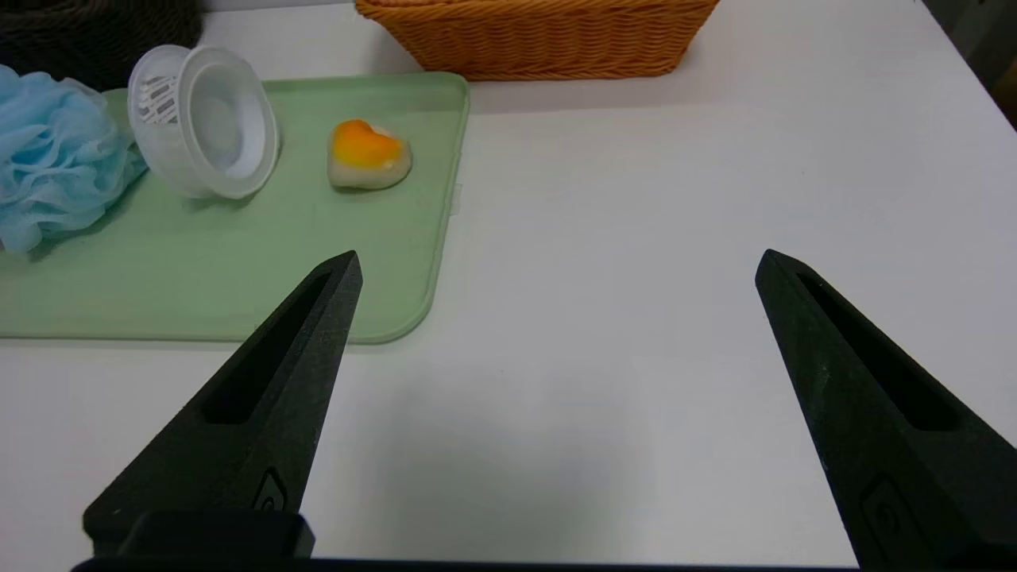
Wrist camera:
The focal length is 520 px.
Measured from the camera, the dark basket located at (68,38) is 17.2 inches away.
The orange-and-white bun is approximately 2.3 inches in width.
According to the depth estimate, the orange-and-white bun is 14.2 inches from the camera.
